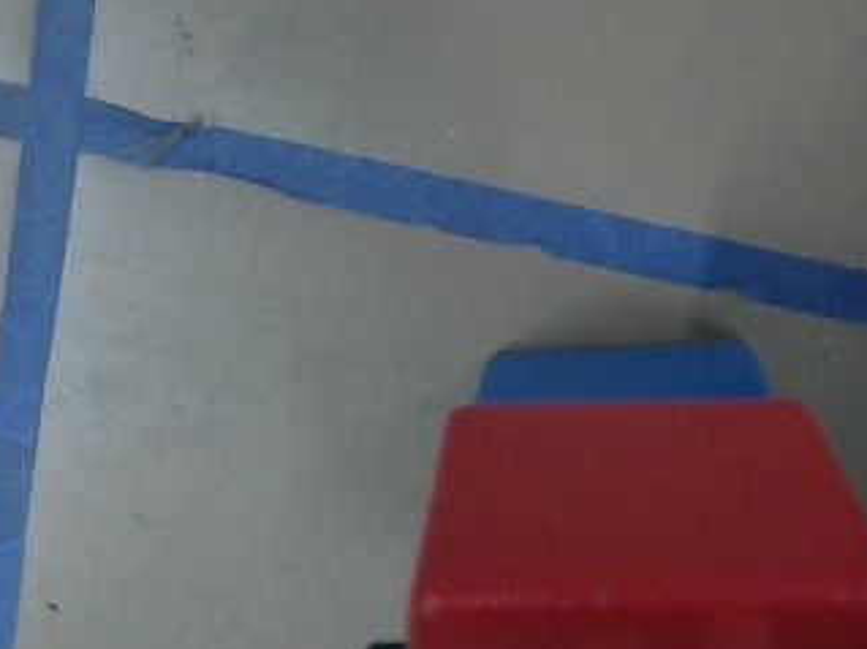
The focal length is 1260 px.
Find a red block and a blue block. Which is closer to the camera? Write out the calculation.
Red block: at (650, 634), depth ≈ 13.1 cm
Blue block: at (610, 376), depth ≈ 21.2 cm
Depths: 13.1 < 21.2
Closer to the camera: red block
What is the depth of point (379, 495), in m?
0.235
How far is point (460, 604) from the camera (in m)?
0.131
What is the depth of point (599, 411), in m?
0.178
